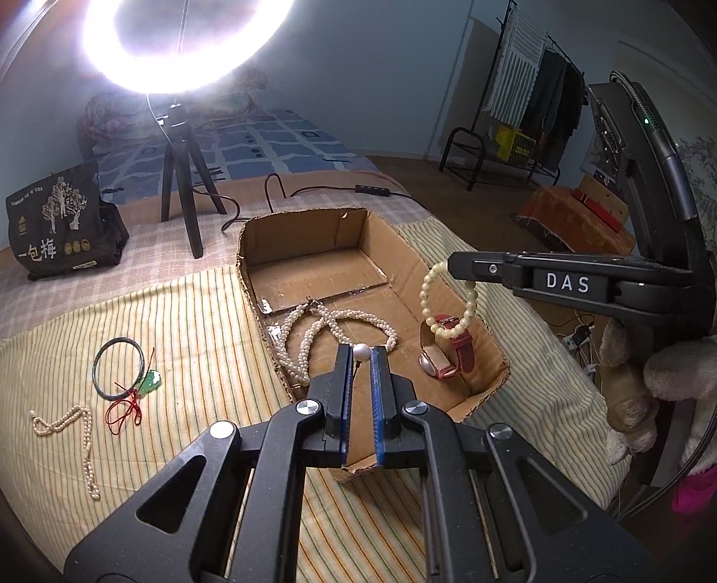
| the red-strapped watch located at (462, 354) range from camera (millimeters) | 210 |
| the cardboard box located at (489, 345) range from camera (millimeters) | 223 |
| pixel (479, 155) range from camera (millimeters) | 1552 |
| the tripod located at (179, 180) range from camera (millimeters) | 280 |
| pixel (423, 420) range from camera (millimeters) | 73 |
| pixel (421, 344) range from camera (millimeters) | 261 |
